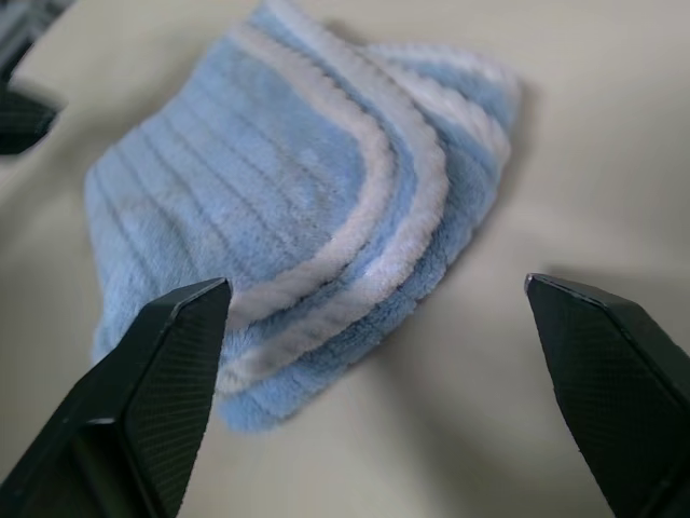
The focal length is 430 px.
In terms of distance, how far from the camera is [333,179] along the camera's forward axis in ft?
0.411

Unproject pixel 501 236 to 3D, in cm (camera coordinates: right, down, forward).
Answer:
(4.2, -0.6, 11.0)

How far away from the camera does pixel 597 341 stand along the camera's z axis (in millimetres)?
72

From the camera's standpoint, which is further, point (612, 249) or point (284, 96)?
point (284, 96)

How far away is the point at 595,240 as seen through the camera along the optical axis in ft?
0.329

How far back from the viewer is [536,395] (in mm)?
93

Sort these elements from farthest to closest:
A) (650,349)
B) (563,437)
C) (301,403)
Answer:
(301,403) → (563,437) → (650,349)

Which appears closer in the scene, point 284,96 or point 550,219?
point 550,219

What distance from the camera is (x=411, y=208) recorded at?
11.2 centimetres

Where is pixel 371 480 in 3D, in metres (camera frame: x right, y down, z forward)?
(0.008, 0.055, 0.105)

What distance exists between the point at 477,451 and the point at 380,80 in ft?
0.361

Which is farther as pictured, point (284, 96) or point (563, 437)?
point (284, 96)

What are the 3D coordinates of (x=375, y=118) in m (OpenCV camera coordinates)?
(0.011, -0.043, 0.129)

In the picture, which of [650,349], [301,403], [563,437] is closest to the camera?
[650,349]

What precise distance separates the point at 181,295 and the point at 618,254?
9.6 cm

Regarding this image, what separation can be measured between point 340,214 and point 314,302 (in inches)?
1.01

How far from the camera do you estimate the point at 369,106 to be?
0.433 ft

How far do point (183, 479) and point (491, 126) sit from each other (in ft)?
0.359

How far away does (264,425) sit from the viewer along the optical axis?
0.118 meters

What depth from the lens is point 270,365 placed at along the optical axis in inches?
4.63

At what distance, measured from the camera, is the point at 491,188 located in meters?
0.113

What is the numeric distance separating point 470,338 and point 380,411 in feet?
0.097

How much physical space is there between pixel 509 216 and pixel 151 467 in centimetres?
9.6
